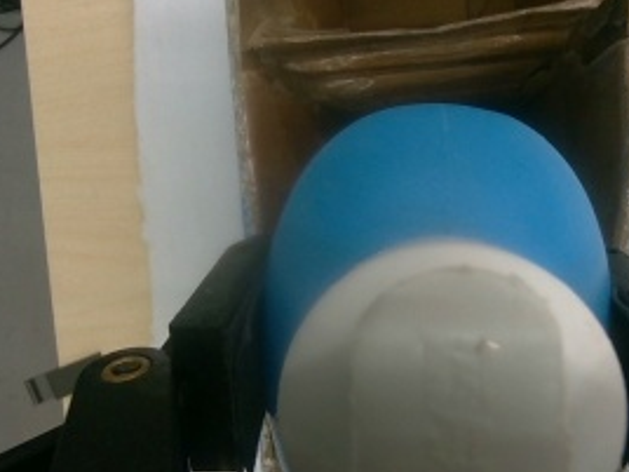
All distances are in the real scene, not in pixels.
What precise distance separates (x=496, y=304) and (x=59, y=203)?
369mm

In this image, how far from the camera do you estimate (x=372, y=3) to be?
28.7 centimetres

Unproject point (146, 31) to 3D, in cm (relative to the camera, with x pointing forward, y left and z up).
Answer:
(33.3, 10.5, 12.9)

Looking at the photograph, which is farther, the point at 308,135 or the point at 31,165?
the point at 31,165

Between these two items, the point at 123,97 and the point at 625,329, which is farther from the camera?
the point at 123,97

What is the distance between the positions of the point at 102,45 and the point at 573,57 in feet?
1.006

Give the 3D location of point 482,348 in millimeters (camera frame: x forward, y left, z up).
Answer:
(55, -19, -13)

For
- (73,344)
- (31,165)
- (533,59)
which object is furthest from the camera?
(31,165)

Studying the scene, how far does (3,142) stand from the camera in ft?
3.707

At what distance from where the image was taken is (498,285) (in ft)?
0.196

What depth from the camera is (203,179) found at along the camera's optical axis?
329 millimetres

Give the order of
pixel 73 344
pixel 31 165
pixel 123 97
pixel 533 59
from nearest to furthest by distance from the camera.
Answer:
pixel 533 59
pixel 123 97
pixel 73 344
pixel 31 165

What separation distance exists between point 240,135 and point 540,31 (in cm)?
8.9

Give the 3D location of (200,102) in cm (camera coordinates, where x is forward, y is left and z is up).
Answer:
(32.7, 7.0, 8.3)

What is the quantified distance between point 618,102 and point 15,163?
1.228 m

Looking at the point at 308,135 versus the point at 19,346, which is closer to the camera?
the point at 308,135

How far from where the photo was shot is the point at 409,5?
0.283 metres

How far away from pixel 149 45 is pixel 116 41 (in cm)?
3.1

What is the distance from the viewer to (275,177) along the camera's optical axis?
0.157 metres

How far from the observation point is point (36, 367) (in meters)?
1.147

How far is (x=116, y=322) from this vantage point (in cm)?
36.4

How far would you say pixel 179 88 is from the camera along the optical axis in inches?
12.97

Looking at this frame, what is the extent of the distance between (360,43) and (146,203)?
0.232 m
